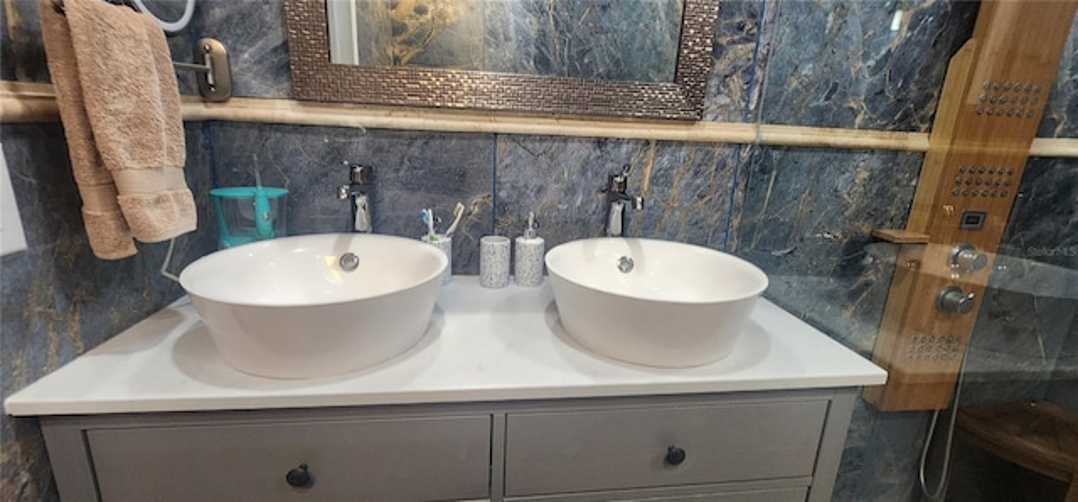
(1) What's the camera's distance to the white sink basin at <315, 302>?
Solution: 34.0 in.
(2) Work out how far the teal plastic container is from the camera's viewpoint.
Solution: 46.5 in.
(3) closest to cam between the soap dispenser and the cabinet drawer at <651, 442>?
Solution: The cabinet drawer.
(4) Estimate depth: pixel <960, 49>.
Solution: 48.2 in.
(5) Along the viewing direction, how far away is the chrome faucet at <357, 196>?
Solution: 47.2 in.
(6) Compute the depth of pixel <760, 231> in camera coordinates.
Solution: 55.4 in.
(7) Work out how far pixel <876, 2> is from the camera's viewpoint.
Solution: 48.8 in.
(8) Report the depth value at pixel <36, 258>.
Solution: 32.5 in.
